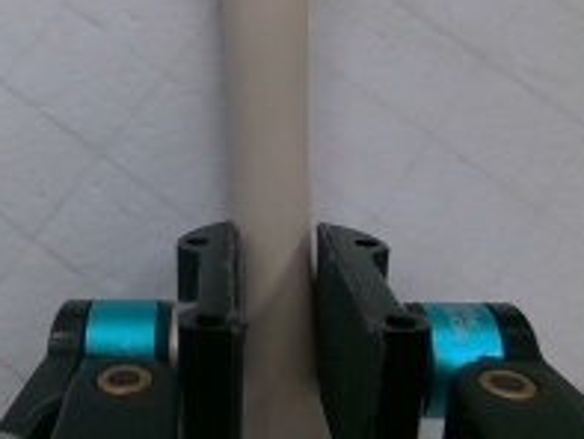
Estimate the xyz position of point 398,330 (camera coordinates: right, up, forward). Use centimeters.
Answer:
(1.1, -1.2, 7.1)

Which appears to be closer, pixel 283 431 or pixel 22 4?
pixel 283 431

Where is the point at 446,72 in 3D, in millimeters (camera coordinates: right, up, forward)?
(29, 28, 128)

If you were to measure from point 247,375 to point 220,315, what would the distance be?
0.97 inches

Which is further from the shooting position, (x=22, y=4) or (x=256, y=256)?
(x=22, y=4)

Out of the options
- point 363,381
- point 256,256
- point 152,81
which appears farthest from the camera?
point 152,81

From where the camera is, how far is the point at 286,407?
0.093 metres

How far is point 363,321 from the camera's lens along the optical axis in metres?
0.074

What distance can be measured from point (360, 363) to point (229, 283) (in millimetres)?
18

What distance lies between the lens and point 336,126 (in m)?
0.121

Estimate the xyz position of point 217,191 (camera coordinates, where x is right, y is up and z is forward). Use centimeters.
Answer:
(-1.3, 0.5, 11.3)

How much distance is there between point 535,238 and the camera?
0.122m

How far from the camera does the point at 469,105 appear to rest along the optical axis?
127 millimetres

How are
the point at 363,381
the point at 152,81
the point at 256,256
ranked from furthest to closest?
the point at 152,81 → the point at 256,256 → the point at 363,381

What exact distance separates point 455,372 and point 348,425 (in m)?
0.016

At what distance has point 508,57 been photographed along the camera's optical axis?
0.130 meters

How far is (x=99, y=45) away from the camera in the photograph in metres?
0.118

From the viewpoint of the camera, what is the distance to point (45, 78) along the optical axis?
0.115m

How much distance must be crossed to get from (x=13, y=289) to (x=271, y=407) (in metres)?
0.049

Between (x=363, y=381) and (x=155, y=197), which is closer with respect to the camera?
(x=363, y=381)

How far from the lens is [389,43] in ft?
0.418

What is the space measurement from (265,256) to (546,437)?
1.83 inches
